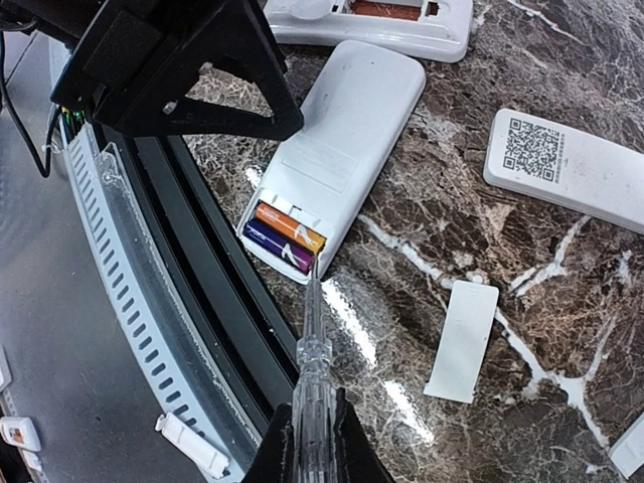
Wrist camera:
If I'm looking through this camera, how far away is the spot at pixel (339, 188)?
It's about 165 millimetres away.
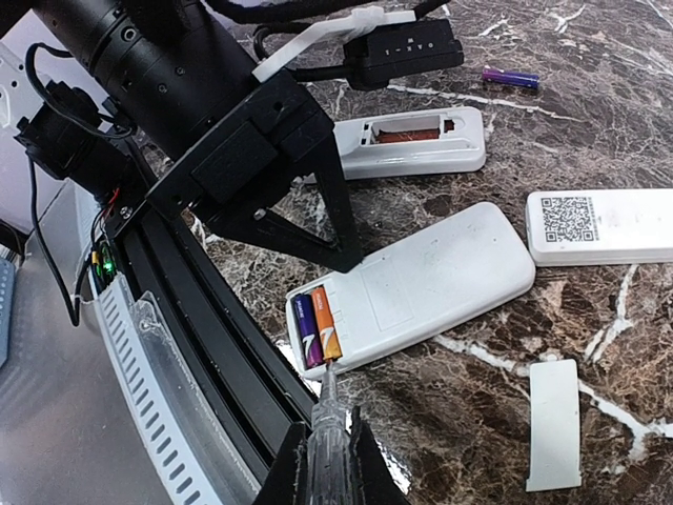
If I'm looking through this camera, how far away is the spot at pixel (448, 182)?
It's about 211 millimetres away.
